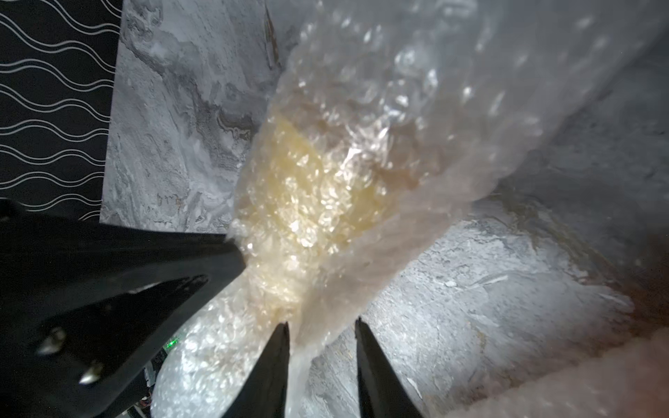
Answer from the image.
Out of pixel (x=125, y=218) and pixel (x=529, y=277), which is closer in?
Options: pixel (x=529, y=277) | pixel (x=125, y=218)
Answer: pixel (x=529, y=277)
Out of pixel (x=125, y=170) and pixel (x=273, y=340), which is closer in?
Options: pixel (x=125, y=170) | pixel (x=273, y=340)
Answer: pixel (x=273, y=340)
Out of pixel (x=247, y=393) and pixel (x=208, y=116), which is closer in?
Options: pixel (x=208, y=116) | pixel (x=247, y=393)
Answer: pixel (x=247, y=393)
How much distance separates the camera from pixel (x=526, y=177)?
Options: 13 centimetres | 5 centimetres | 3 centimetres | 8 centimetres
Answer: 13 centimetres
Length of the straight line joining pixel (x=125, y=170) and pixel (x=247, y=393)?
Options: 42 centimetres | 93 centimetres
Answer: 42 centimetres
Length of the straight line joining pixel (x=529, y=277) and pixel (x=526, y=177)?
Options: 2 centimetres | 8 centimetres | 5 centimetres | 4 centimetres
Answer: 5 centimetres
